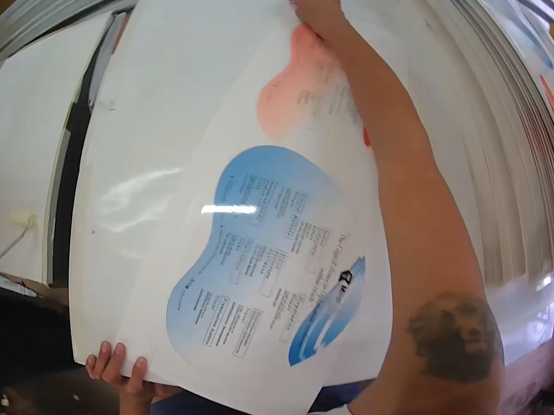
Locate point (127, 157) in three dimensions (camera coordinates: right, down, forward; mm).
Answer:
(-212, -74, 332)

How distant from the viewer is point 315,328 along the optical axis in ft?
0.99

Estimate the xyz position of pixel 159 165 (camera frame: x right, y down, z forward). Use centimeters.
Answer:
(-15.9, -5.8, 33.3)

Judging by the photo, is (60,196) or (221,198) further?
(60,196)

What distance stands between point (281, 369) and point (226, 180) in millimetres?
254

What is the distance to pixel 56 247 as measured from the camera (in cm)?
36.5

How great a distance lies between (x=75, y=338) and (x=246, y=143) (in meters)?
0.39

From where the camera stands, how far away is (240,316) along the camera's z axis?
300mm

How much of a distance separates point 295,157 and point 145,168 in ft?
0.68

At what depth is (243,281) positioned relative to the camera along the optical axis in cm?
31.0

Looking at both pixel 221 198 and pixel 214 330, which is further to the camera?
pixel 221 198

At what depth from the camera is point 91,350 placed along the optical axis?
0.881ft

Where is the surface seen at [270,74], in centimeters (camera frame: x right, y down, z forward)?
(-0.7, -20.6, 37.4)

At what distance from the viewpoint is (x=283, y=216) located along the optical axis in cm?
33.2

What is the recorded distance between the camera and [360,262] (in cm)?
32.2

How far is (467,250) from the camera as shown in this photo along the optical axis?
0.19 m

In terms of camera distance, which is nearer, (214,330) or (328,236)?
(214,330)

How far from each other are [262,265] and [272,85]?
26.6 cm

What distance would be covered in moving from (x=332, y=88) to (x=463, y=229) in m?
0.28

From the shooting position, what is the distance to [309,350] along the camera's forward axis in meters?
0.29

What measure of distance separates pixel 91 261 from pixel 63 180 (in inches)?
8.73
